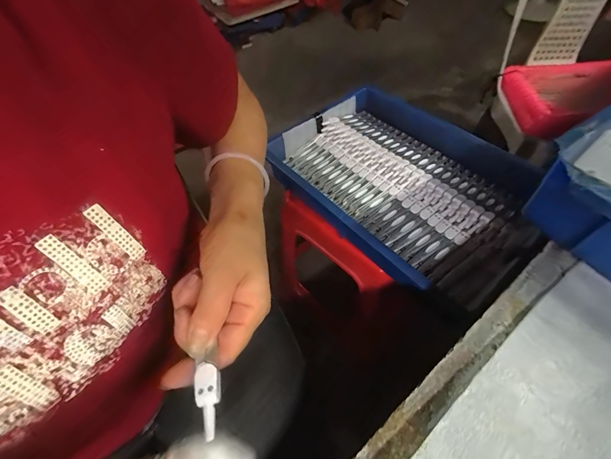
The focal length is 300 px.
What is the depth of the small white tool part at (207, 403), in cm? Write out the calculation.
Endpoints: (207, 361), (207, 442)
Actual size ≈ 5.0 cm
Apparent size = 442 − 361 = 81 px
Depth = focal length × actual size / apparent size = 300 × 5.0 / 81 = 18.5 cm
